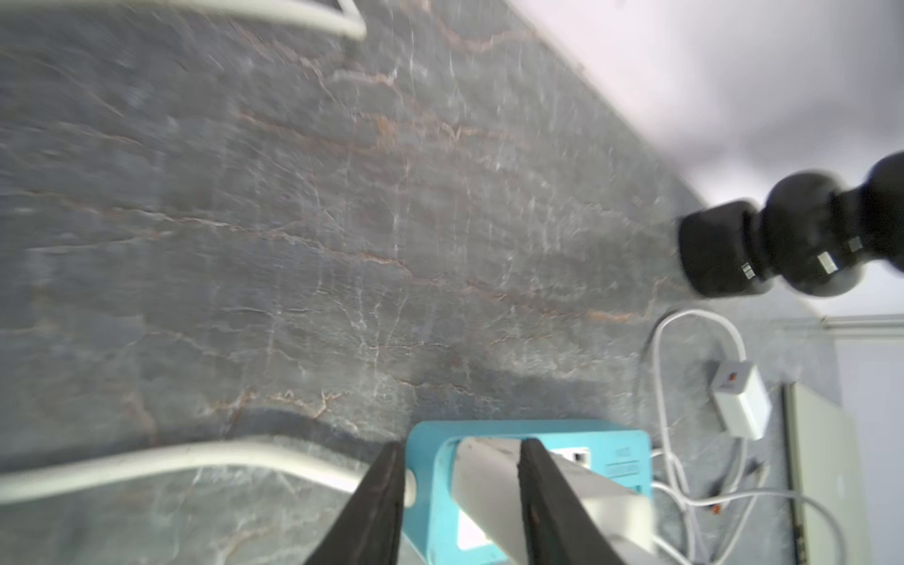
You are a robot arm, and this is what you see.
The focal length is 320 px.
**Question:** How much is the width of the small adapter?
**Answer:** That'd be about 5.2 cm.

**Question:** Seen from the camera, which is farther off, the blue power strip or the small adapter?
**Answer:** The small adapter sits farther back.

